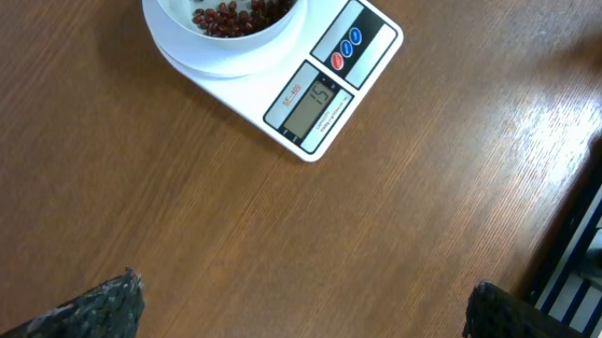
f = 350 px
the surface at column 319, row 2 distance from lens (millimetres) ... 319
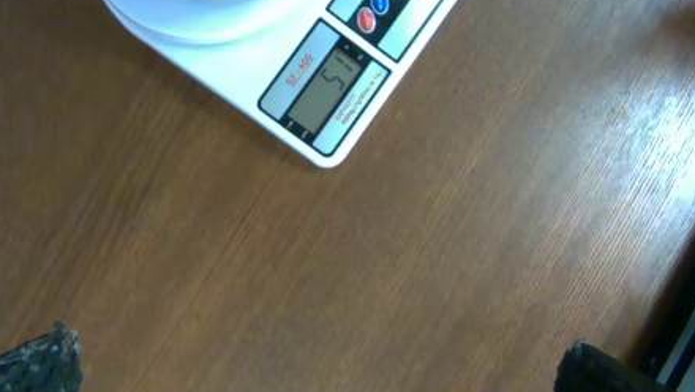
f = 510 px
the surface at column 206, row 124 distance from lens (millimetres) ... 327
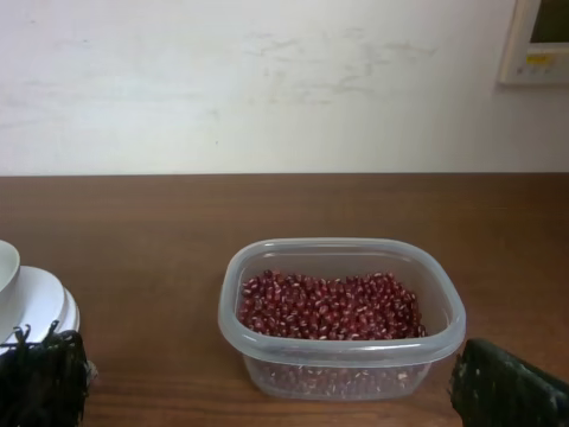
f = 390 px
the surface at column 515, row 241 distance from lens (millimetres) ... 456
